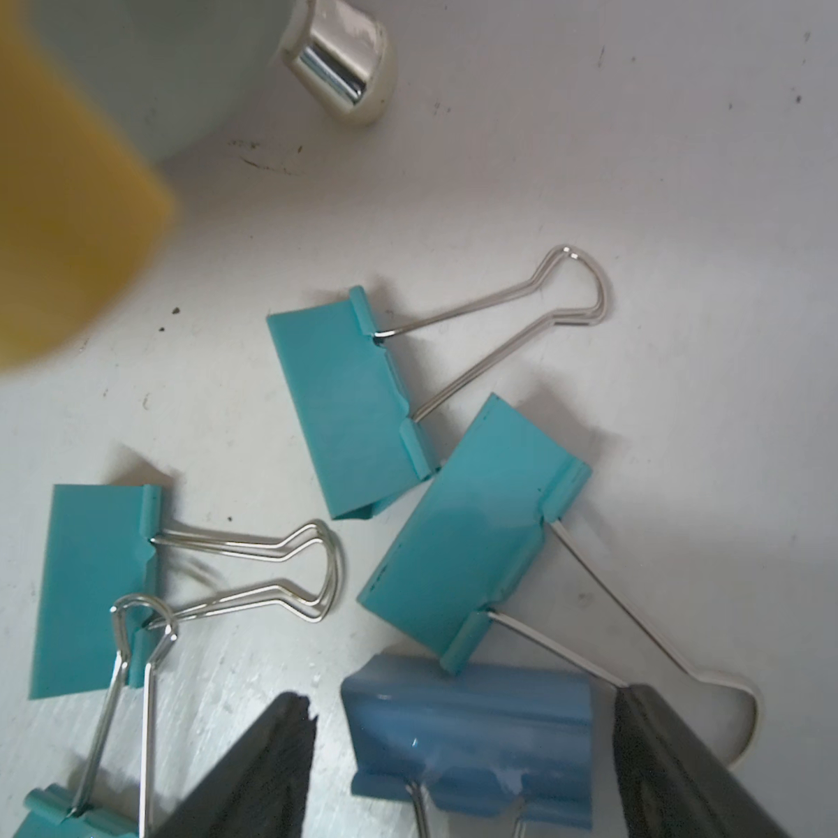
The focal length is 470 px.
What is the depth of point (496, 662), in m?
0.102
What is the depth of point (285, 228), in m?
0.133
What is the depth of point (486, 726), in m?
0.087
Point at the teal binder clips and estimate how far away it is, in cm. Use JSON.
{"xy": [476, 537], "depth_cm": 9.5}
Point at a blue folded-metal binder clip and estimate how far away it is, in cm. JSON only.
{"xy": [470, 732], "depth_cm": 8.7}
